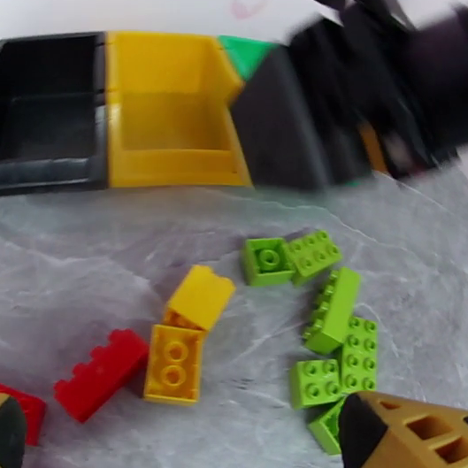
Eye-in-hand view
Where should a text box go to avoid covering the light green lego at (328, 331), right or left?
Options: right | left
left
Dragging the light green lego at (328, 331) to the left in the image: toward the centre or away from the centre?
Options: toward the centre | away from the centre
toward the centre
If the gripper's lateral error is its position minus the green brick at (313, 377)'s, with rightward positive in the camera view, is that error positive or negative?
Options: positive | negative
negative
